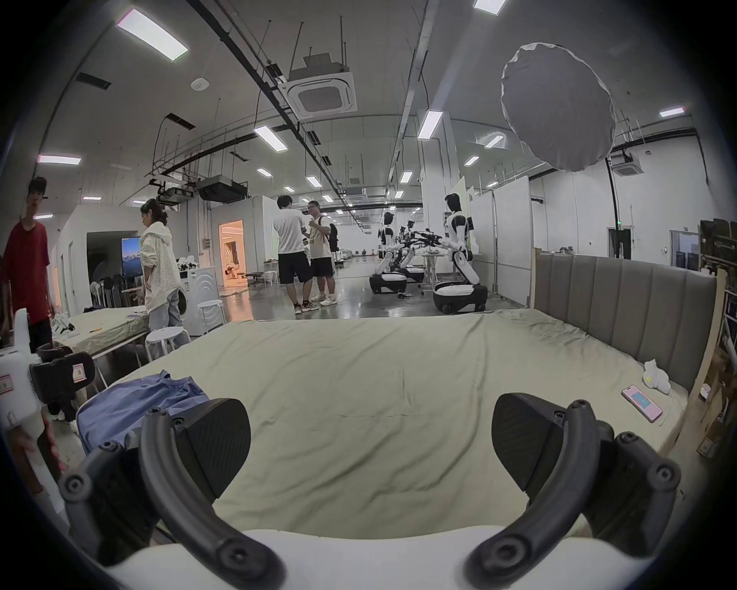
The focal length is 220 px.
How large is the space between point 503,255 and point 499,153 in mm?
6989

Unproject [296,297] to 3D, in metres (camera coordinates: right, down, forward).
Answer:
(-1.060, 0.032, 3.136)

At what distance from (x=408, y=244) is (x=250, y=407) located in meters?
4.019

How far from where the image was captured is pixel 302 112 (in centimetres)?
265.2

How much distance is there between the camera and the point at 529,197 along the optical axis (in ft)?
6.880

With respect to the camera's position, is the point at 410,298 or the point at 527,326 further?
the point at 410,298

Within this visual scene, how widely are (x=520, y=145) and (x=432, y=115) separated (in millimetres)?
5769

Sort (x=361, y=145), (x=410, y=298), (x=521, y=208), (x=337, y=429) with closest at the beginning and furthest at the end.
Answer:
(x=337, y=429), (x=521, y=208), (x=410, y=298), (x=361, y=145)

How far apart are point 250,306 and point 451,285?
3624 millimetres

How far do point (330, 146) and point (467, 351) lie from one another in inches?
343.99

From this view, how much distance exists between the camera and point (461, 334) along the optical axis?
2.971 ft

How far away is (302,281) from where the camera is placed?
304.6 cm

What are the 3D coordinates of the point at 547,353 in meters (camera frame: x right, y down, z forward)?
(0.658, 0.216, 0.610)

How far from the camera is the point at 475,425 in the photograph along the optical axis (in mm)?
382

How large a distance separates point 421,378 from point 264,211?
7.788 meters

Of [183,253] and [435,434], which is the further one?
[183,253]

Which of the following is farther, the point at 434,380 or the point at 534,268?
the point at 534,268

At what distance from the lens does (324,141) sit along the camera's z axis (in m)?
6.642

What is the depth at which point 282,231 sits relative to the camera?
280.2 centimetres

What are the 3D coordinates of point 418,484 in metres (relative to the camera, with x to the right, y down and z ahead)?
(0.083, 0.311, 0.265)

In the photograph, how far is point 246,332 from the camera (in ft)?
3.440

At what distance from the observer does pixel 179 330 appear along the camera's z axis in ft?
3.719

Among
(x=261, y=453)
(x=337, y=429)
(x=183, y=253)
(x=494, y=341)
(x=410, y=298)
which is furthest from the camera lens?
(x=183, y=253)
